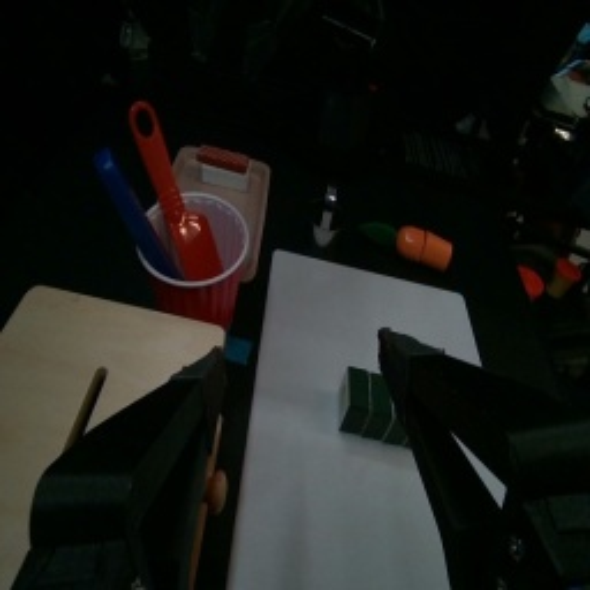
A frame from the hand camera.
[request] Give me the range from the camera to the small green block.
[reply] 335 mm
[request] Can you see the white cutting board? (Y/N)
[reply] Y
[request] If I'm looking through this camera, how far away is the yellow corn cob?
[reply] yellow corn cob not found
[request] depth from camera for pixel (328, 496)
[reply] 323 mm
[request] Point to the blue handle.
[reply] (123, 203)
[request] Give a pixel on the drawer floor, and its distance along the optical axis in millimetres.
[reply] not in this picture
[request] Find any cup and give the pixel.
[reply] (197, 300)
